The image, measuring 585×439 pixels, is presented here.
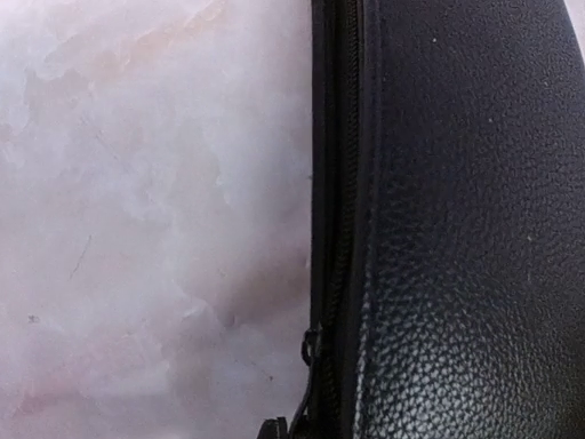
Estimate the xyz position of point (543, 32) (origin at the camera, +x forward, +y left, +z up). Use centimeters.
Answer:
(12.3, -9.6, 7.2)

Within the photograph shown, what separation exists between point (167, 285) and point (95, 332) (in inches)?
0.96

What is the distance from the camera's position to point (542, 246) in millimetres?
99

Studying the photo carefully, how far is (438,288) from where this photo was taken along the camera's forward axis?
0.085 m

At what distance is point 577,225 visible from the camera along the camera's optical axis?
106 millimetres

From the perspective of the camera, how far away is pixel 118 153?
107mm

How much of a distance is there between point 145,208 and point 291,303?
0.157 feet

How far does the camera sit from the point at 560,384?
9.2 centimetres

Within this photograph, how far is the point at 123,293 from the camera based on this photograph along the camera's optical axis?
0.101 metres

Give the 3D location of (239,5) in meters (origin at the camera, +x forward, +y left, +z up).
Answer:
(0.122, 0.017, 0.072)

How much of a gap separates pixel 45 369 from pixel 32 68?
9.3 centimetres

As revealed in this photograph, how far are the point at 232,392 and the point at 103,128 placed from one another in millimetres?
83

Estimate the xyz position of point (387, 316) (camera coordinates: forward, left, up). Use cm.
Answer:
(8.1, -2.0, -2.0)

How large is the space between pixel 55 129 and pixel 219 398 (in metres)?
0.091

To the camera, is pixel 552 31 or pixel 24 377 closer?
pixel 24 377

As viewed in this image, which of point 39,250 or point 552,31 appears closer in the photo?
point 39,250

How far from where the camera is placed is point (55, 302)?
96mm

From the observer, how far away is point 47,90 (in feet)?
0.346

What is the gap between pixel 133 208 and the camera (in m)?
0.105

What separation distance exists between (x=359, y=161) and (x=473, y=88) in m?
0.045
